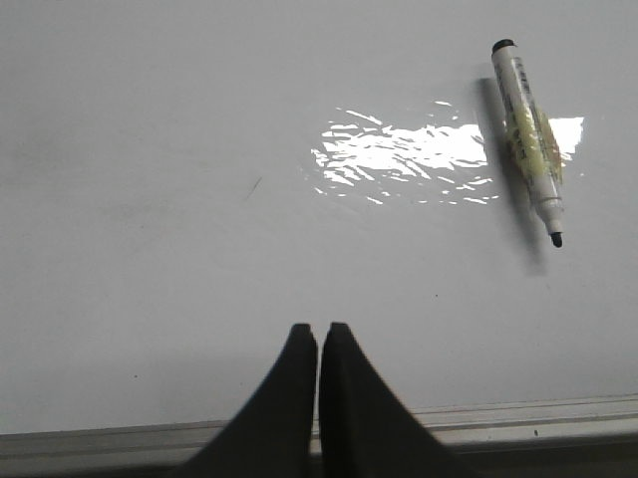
- Measure the marker @ (530, 136) for me, longest side. In mm, please.
- Based on the photo, the length of the marker @ (530, 136) is estimated at 120 millimeters.
- Report the depth value at the marker @ (530, 136). In mm, please.
- From the viewpoint of this photo, the marker @ (530, 136) is 273 millimeters away.
- need width of the marker @ (530, 136)
In mm, please.
- Width-wise, the marker @ (530, 136) comes in at 24 millimeters.
